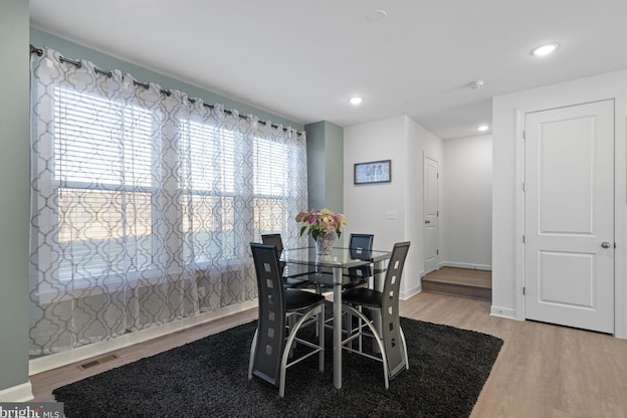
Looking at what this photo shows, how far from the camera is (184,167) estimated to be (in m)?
3.14

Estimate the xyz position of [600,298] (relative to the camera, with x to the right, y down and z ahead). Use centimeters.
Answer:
(278, 87, 300)

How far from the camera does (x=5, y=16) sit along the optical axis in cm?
193

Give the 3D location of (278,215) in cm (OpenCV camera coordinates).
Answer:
(-47, 9, 423)

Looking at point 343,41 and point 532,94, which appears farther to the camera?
point 532,94

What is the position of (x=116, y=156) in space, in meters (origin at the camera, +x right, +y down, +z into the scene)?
(-1.67, -0.45, 2.66)

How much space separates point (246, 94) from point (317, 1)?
5.96 ft

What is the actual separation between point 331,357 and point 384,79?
8.82 feet

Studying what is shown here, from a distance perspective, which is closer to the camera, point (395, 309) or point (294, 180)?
point (395, 309)

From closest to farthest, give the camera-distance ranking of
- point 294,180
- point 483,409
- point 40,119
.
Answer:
point 483,409, point 40,119, point 294,180

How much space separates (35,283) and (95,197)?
0.73 metres

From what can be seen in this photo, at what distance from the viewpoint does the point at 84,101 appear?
2.51m

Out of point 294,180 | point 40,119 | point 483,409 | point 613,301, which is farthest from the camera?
point 294,180

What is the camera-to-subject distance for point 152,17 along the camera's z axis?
87.2 inches

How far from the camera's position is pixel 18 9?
198cm

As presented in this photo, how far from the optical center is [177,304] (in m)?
3.07

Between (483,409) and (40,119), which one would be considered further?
(40,119)

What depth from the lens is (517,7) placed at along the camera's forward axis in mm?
2059

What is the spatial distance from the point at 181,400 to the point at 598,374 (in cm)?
291

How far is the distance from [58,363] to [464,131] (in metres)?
5.84

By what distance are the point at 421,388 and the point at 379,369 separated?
0.34 meters

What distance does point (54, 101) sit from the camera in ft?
7.70

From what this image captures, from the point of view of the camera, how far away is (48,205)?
7.50ft
